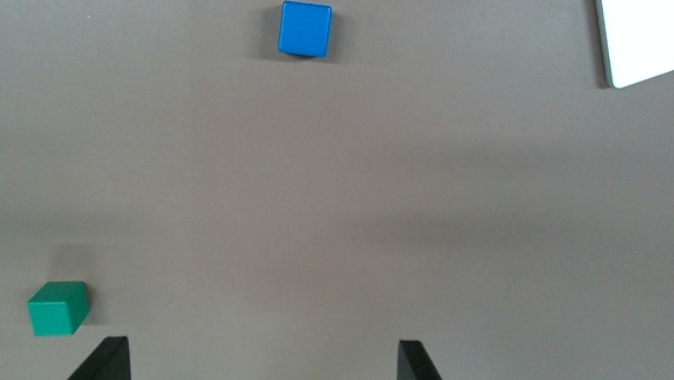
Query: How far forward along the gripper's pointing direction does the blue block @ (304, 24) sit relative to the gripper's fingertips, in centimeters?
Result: 31.8 centimeters
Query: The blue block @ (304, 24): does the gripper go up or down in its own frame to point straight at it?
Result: Up
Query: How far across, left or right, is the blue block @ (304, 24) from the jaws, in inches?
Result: Right: 0.8 inches
